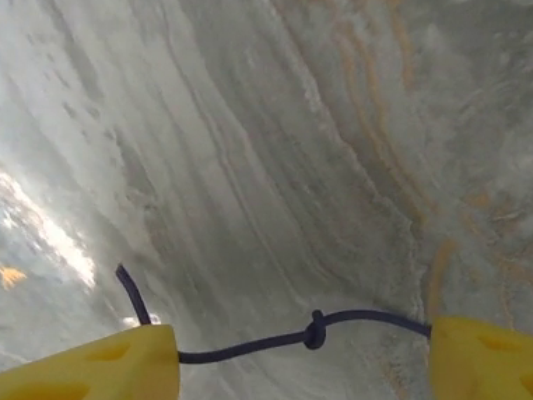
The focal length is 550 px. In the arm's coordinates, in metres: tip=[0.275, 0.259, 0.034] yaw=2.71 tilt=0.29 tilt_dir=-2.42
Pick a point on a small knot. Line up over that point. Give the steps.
Small knot: pixel (314, 334)
Going straight down, the gripper lands at: (291, 295)
Offset right in the picture ≈ 0.005 m
Offset up in the picture ≈ -0.010 m
Picture right, in the arm's axes = (cos(yaw), sin(yaw)) = (cos(2.71), sin(2.71)) = (-0.908, 0.418)
Picture up, in the arm's axes = (-sin(yaw), cos(yaw)) = (-0.418, -0.908)
Move = offset right * picture right + offset up * picture up = 0.005 * (-0.908, 0.418) + (-0.010) * (-0.418, -0.908) = (0.000, 0.011) m
Goal = tip + move = (0.275, 0.259) + (0.000, 0.011) = (0.275, 0.270) m
Distance to move = sqrt(0.000^2 + 0.011^2) = 0.011 m
Lined up before the move (within 0.02 m)? 0.011 < 0.02, so yes
